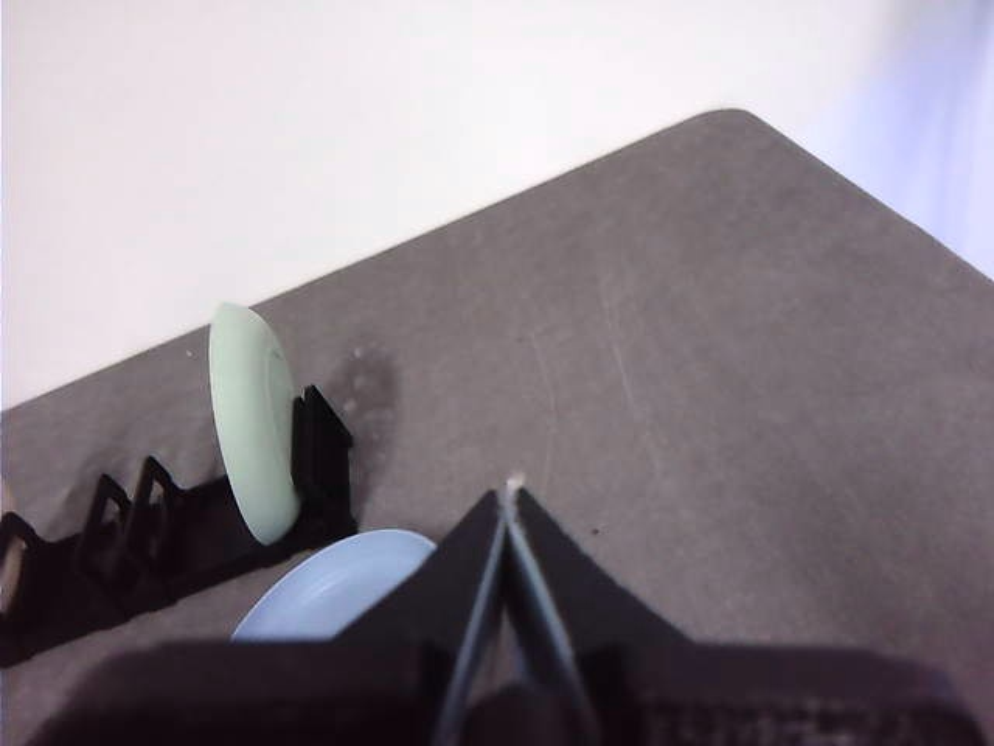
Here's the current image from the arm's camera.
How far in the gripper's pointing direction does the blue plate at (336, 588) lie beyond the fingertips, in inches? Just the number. 12.8
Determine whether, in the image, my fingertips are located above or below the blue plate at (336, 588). above
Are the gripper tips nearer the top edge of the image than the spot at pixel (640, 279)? no
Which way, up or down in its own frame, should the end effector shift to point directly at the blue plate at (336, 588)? down
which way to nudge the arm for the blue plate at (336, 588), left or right left
